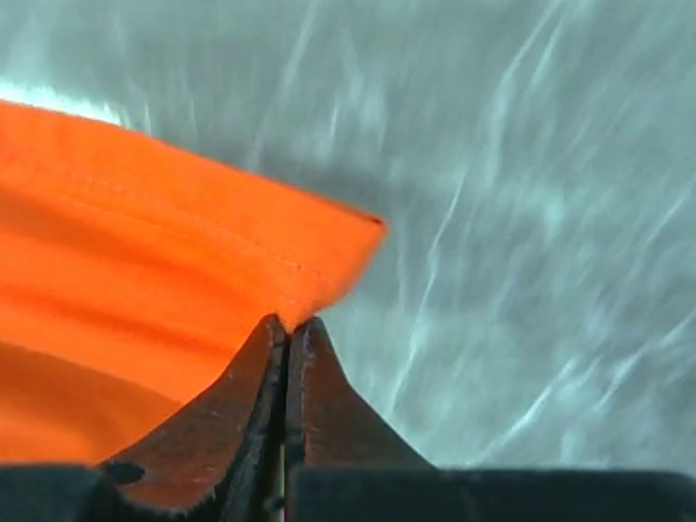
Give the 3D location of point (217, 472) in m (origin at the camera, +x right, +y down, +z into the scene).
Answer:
(-0.013, 0.021, 0.075)

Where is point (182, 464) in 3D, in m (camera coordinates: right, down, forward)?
(-0.017, 0.021, 0.078)

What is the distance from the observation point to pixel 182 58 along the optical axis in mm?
340

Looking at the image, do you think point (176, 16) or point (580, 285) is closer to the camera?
point (176, 16)

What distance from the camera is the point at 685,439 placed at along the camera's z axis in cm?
37.5

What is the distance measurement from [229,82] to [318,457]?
286 millimetres

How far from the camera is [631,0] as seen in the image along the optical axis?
13.70 inches

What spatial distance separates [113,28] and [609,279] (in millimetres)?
258

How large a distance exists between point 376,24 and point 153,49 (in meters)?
0.102

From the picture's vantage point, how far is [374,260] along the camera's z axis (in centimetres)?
35.6

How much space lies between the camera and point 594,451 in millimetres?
373

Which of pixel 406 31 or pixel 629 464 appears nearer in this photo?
pixel 406 31

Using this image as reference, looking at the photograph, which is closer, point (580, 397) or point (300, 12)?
point (300, 12)

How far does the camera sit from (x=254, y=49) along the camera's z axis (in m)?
0.341

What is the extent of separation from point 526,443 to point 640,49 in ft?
0.632

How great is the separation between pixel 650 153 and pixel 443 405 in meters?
0.153

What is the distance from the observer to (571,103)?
1.156 ft

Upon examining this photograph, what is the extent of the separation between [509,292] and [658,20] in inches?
5.61

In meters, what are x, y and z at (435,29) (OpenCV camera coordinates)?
(0.040, -0.105, 0.345)

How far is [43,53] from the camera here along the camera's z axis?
337 millimetres

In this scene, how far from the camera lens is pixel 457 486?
0.111 ft
